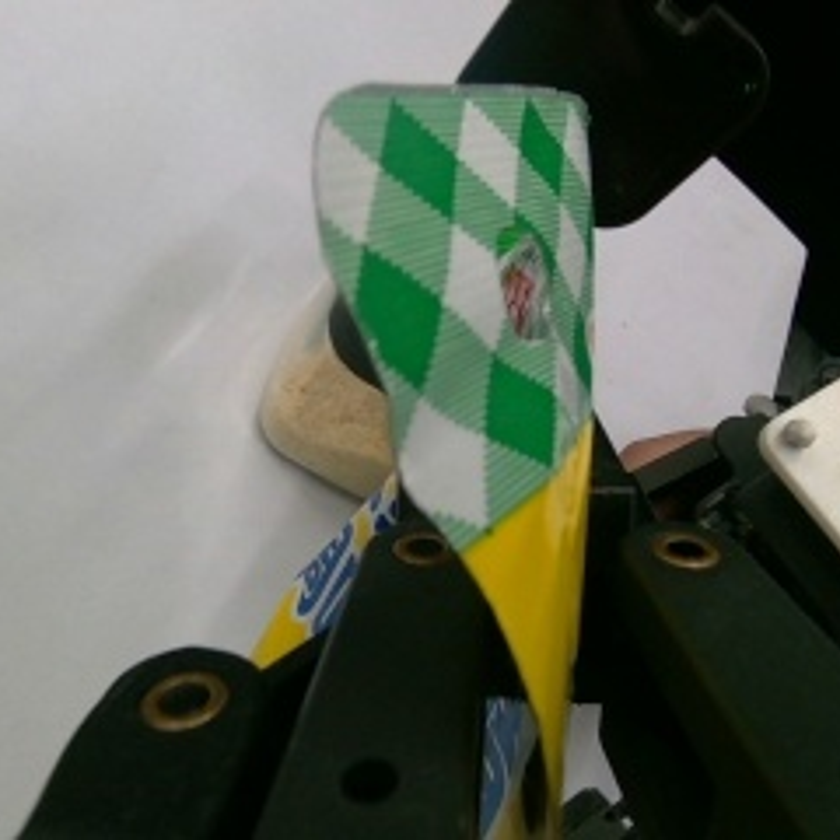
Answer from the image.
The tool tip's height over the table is 0.156 m.
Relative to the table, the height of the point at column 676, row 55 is 0.148 m.
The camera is 0.239 m above the table.
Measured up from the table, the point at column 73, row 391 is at 0.000 m.
